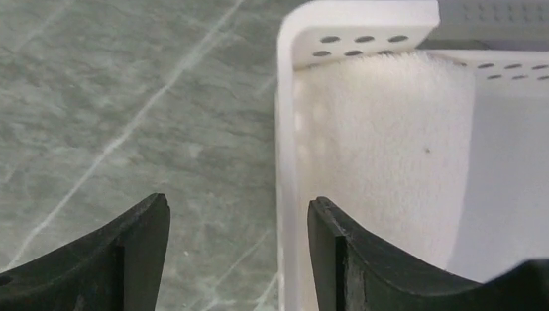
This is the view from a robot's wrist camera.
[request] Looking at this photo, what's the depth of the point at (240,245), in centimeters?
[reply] 23.6 centimeters
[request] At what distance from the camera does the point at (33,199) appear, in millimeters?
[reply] 225 millimeters
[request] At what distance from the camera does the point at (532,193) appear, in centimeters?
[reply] 25.8 centimeters
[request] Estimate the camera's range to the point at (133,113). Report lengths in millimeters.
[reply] 235 millimeters
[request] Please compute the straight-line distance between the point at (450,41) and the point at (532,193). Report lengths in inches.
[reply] 5.0 inches
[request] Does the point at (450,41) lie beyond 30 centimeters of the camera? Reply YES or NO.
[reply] NO
